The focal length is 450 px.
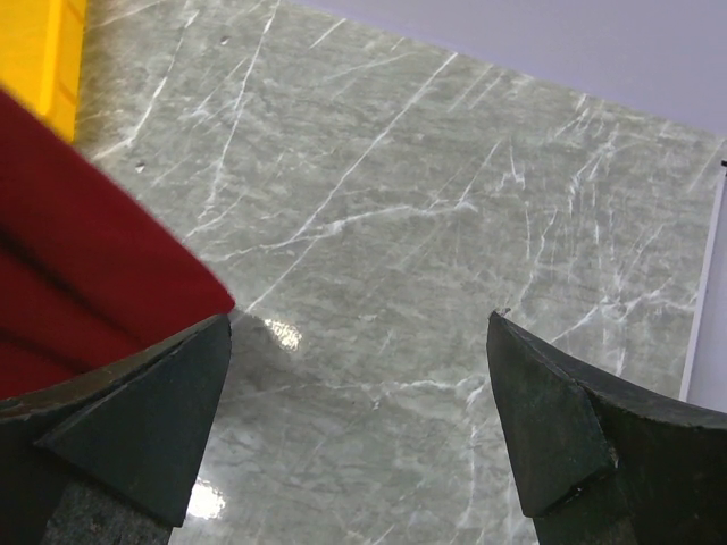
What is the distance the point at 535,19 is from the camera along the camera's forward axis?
0.56 metres

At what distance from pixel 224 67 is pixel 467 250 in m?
0.37

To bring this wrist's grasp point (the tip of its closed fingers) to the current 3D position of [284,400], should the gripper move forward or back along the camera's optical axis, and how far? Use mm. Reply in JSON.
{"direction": "forward", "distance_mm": 265}

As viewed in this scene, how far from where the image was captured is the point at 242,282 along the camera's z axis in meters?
0.45

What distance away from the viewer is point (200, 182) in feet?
1.61

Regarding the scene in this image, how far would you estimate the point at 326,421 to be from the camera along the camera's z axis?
1.340ft

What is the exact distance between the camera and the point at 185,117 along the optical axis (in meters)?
0.52

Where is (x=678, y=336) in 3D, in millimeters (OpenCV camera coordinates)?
(300, 65, 433)

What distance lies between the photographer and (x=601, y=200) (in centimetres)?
48.1

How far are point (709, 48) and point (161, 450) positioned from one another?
2.338 feet

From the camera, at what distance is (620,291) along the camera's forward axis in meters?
0.45

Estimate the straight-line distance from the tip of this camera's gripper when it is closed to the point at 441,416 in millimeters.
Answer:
293

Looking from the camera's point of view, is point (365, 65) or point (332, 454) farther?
point (365, 65)

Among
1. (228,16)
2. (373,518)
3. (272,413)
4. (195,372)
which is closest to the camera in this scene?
(195,372)

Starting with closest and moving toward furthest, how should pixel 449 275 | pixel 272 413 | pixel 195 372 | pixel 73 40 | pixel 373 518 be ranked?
pixel 195 372
pixel 373 518
pixel 272 413
pixel 449 275
pixel 73 40

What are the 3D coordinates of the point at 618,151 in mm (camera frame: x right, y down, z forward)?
(278, -134, 500)

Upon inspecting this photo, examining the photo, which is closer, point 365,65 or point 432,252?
point 432,252

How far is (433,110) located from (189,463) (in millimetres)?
482

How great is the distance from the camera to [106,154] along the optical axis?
502 millimetres

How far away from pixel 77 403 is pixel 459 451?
14.75 inches

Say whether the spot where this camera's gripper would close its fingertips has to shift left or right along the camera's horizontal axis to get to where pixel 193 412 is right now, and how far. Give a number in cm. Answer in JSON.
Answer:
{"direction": "left", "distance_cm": 4.3}

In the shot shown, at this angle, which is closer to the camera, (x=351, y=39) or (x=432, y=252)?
(x=432, y=252)

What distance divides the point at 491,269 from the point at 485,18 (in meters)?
0.33

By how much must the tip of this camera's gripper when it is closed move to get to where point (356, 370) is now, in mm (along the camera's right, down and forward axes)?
(-10, 77, 274)

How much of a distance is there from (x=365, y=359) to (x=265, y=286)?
124 mm

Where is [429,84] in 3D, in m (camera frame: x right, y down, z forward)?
(0.069, -0.222, 0.531)

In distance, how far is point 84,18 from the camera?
547 mm
